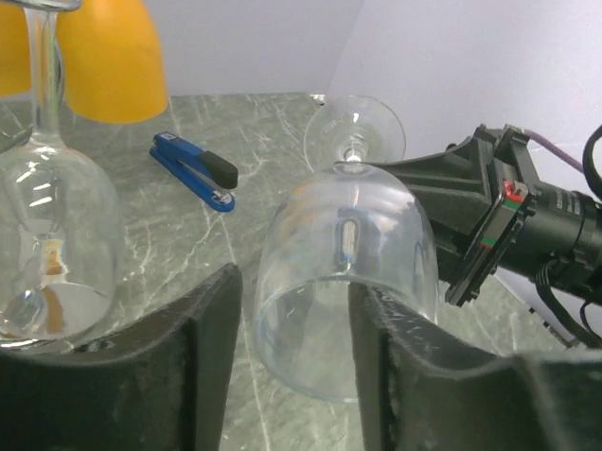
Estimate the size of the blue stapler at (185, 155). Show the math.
True size ≈ 13.5 cm
Opposite edges: (159, 133), (232, 195)
Size in the image = √((232 - 159)² + (195 - 133)²) = 96 px
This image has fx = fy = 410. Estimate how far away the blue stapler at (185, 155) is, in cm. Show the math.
Depth = focal length × true size / size in the image = 410 × 13.5 / 96 = 57.7 cm
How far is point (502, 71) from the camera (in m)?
0.656
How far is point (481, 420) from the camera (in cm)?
4.3
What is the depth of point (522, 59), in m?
0.630
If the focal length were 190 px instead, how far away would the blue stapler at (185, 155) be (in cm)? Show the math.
Depth = focal length × true size / size in the image = 190 × 13.5 / 96 = 26.7 cm
